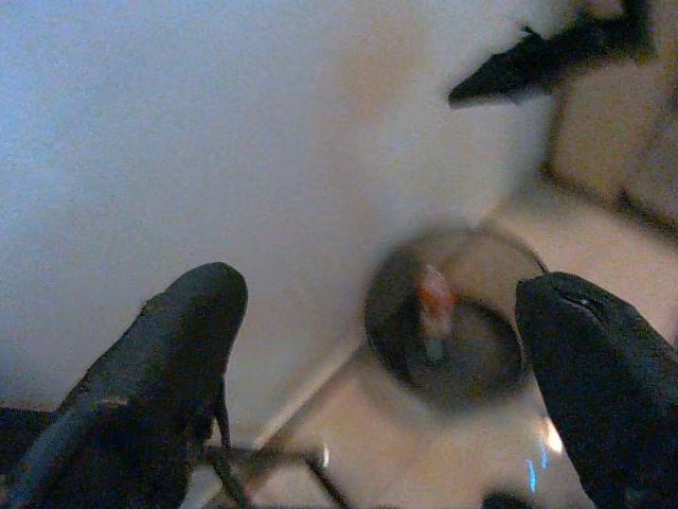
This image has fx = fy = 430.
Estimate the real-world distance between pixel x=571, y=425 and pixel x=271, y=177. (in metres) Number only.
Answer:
0.355
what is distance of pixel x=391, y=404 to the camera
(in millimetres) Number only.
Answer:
819
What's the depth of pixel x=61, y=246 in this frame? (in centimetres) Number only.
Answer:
29.2
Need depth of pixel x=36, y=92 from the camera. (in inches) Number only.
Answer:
9.1
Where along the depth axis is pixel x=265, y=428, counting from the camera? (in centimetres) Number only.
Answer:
77.8
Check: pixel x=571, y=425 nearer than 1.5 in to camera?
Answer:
No
